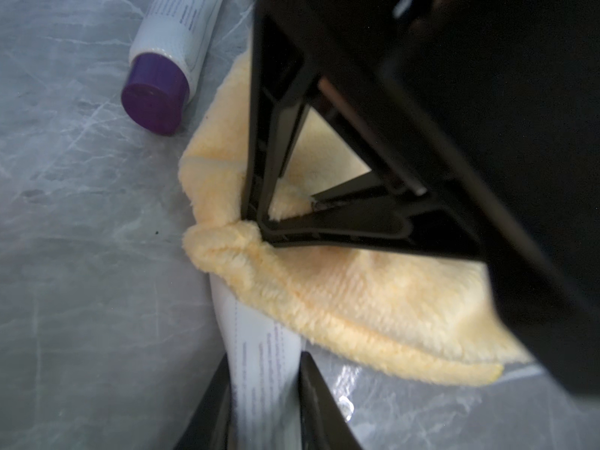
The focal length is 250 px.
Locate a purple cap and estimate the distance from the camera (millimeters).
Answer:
(157,93), 100 millimeters

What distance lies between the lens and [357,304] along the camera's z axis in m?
0.087

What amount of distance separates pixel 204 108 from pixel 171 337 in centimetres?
10.3

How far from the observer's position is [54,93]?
10.5 cm

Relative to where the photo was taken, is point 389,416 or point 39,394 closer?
point 39,394

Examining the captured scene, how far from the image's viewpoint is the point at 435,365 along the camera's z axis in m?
0.097

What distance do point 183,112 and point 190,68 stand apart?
0.061 ft

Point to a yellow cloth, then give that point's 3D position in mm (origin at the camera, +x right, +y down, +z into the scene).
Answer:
(364, 304), at (21, 25, 87)

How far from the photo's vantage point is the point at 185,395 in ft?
0.276

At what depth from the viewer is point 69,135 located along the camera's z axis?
3.99 inches

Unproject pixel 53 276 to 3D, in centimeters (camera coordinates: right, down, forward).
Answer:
(-9.2, 1.8, 8.3)

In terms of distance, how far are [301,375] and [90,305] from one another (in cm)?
7.9

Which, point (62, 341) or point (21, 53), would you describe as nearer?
point (62, 341)

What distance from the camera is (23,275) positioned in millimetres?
80

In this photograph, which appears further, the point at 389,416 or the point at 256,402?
the point at 389,416

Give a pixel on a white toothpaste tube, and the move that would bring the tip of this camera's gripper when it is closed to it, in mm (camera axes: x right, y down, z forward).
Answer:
(254, 335), offset (-4, -15, -12)

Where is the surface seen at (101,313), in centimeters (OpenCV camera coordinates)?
(-7.3, 3.0, 8.4)

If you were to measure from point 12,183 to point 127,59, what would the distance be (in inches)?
3.13

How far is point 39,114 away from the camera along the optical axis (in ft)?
0.329

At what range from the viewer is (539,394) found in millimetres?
126
